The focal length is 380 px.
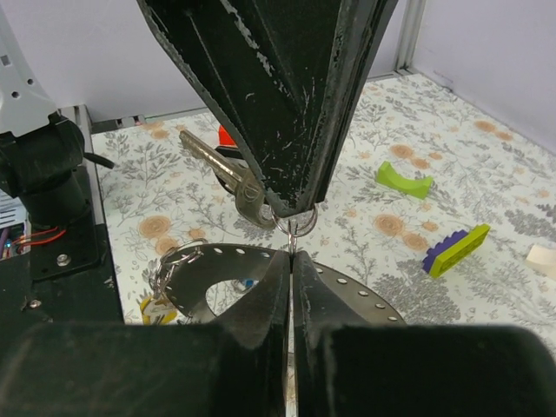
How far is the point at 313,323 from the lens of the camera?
78 millimetres

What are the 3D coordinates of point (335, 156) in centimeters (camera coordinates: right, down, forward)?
(1.9, -1.7, 12.1)

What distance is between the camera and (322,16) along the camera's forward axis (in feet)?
0.312

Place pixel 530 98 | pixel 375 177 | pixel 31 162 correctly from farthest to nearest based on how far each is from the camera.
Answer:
pixel 530 98, pixel 375 177, pixel 31 162

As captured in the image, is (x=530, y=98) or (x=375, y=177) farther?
(x=530, y=98)

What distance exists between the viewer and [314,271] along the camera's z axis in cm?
11.8

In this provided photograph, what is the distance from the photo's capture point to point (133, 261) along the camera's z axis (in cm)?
44.1

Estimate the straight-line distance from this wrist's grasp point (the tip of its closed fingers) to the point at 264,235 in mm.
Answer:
324

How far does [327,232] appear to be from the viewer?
1.573 feet

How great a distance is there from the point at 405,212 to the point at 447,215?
2.30 inches

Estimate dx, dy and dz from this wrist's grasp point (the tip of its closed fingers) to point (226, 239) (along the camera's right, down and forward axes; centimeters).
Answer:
(-6.9, 1.8, 32.0)

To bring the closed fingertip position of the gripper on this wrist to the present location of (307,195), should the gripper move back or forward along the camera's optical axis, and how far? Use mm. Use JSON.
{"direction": "back", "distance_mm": 28}

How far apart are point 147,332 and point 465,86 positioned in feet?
2.967

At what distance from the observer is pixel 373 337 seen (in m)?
0.033

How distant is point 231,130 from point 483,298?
1.305 feet

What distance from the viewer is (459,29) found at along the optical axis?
30.06 inches

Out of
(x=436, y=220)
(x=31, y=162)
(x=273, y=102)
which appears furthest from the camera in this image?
(x=436, y=220)

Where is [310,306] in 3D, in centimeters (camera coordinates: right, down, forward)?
(0.8, 2.3, 8.9)

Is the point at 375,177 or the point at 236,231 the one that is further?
the point at 375,177

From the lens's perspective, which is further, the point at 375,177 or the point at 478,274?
the point at 375,177

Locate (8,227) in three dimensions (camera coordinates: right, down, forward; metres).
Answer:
(-0.337, 0.023, 0.480)

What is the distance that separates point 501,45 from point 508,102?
107mm

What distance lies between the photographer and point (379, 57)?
2.950 feet

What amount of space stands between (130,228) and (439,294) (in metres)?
0.378

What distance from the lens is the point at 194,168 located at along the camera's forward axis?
574 mm

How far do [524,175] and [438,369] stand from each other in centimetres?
66.4

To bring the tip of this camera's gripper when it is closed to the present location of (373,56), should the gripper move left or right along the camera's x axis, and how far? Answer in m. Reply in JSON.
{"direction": "right", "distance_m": 0.021}
